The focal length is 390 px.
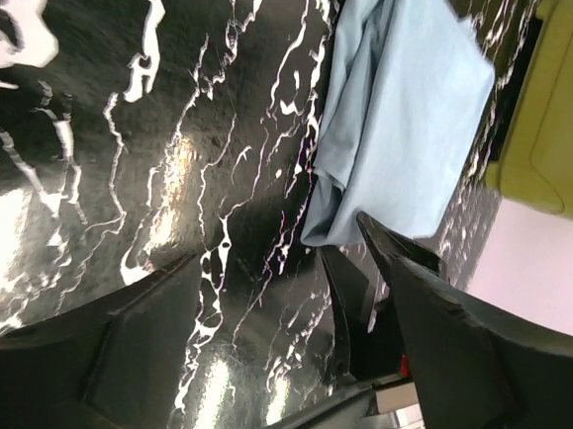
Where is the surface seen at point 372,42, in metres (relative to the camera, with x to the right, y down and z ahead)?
(0.065, -0.130, 0.288)

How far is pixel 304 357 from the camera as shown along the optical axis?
410mm

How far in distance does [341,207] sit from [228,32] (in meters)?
0.153

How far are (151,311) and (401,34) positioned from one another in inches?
10.73

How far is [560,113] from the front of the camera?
22.10 inches

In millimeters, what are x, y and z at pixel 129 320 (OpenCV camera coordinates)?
(-35, 24, 86)

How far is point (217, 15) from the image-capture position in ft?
0.703

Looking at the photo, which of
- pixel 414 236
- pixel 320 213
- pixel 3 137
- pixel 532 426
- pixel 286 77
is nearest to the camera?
pixel 532 426

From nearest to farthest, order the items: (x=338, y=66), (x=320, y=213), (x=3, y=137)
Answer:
(x=3, y=137) < (x=338, y=66) < (x=320, y=213)

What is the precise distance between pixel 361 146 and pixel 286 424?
0.324 m

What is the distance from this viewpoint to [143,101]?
0.659 feet

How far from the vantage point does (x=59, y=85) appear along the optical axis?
17.2 cm

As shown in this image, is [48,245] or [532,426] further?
[48,245]

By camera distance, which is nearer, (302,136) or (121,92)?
(121,92)

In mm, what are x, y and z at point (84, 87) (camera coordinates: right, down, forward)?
(-93, -59, 180)

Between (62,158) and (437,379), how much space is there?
7.12 inches

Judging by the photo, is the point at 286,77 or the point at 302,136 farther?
the point at 302,136

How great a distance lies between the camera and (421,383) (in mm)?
111

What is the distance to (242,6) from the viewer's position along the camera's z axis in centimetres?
22.3

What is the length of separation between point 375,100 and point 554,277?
2.412 feet

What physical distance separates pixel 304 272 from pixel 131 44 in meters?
0.236

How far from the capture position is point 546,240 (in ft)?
2.613

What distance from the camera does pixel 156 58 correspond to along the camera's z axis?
0.652 feet
